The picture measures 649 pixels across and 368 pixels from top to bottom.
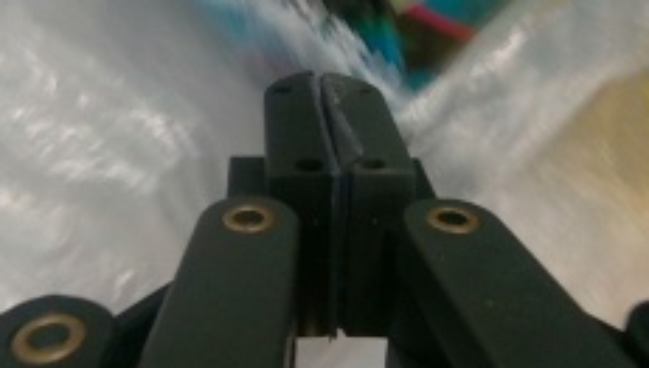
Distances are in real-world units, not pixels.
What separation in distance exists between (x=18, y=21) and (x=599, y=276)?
0.521ft

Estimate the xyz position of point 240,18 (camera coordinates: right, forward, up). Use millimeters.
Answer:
(-17, 117, 33)

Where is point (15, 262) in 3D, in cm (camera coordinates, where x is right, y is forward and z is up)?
(-6.2, 12.0, -1.6)

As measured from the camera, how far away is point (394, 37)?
4.67 inches

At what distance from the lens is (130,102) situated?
0.427 feet

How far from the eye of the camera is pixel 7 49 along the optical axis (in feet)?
0.433

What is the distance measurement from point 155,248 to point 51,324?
0.064m

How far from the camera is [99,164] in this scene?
128 mm

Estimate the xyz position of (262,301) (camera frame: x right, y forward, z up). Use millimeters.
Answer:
(-6, 63, -12)

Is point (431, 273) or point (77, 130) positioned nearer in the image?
point (431, 273)

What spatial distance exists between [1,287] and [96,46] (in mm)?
56

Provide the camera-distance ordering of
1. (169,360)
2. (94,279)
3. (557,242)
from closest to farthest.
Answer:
(169,360), (94,279), (557,242)

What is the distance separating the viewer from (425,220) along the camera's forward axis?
7.7 cm

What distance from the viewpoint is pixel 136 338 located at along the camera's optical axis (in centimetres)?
6.7

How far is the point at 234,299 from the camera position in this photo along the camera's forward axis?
0.206 feet

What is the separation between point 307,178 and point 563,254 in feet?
0.346

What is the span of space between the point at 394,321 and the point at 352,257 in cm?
1.0

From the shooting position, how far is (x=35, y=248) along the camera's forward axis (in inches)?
4.76

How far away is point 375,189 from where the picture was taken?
0.266 ft

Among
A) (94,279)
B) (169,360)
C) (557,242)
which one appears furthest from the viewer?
(557,242)

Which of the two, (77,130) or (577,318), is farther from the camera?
(77,130)

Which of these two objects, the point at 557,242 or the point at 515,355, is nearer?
the point at 515,355

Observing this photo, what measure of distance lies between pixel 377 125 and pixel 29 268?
7.7 cm
